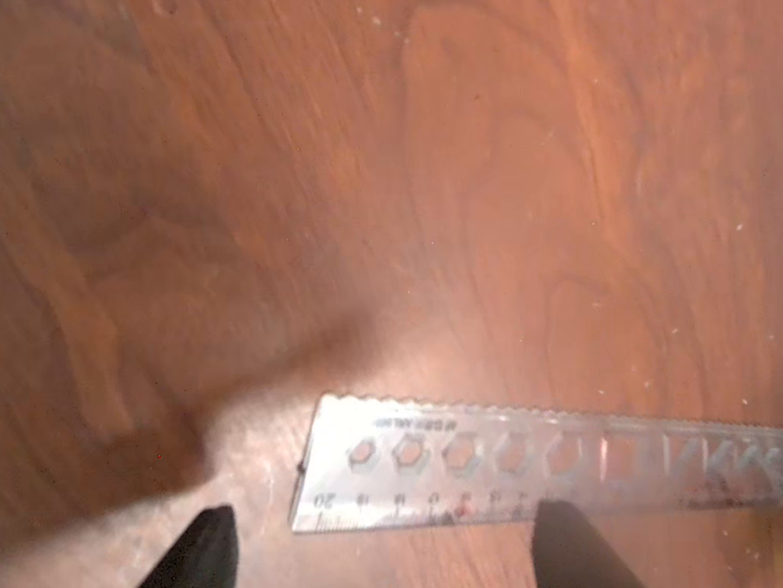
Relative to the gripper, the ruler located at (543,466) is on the right.
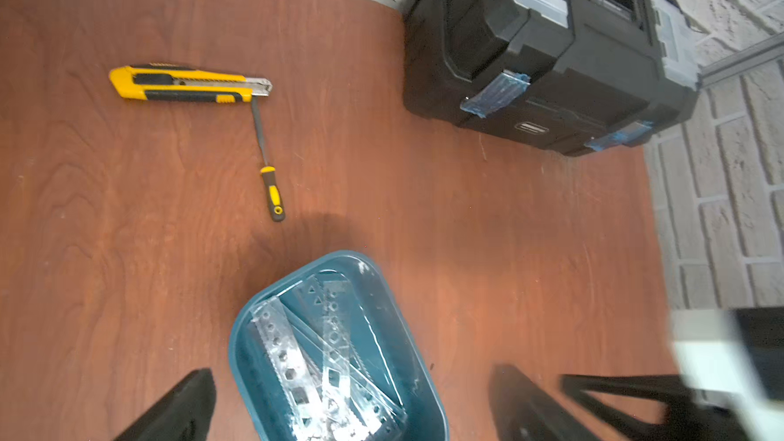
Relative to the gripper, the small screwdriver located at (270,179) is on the left.
